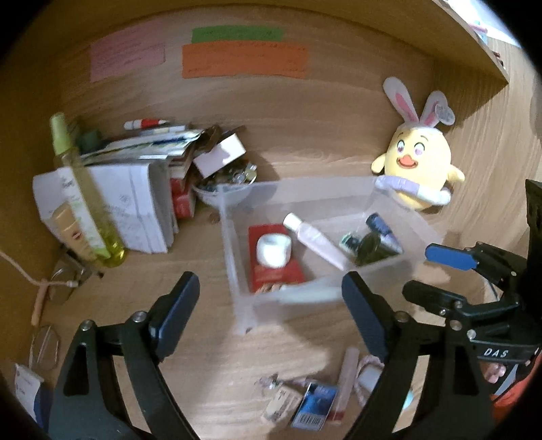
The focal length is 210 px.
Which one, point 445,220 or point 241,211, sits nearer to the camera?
point 241,211

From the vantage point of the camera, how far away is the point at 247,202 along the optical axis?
281 mm

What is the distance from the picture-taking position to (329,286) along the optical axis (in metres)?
0.167

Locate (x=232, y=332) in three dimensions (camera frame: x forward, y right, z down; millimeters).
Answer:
(190, -40, 118)

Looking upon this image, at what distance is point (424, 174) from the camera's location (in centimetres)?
30.1

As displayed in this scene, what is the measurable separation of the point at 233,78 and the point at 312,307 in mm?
347

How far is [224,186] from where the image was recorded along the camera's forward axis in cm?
25.6

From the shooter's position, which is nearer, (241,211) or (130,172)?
(130,172)

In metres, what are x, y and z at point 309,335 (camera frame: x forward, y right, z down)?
(0.191, 0.040, 0.122)

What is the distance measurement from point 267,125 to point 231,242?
0.800ft

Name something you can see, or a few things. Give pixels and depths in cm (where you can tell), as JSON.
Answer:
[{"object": "clear plastic bin", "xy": [236, 243]}, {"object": "wooden desk", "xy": [197, 248], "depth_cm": 27.6}]

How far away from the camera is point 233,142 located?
0.934 feet

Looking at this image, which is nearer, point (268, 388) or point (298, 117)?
point (268, 388)

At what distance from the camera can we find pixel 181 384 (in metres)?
0.138

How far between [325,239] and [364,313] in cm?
20.0

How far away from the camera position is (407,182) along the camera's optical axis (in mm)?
313

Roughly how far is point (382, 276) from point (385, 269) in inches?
0.76

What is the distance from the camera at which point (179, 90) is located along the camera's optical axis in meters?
0.268
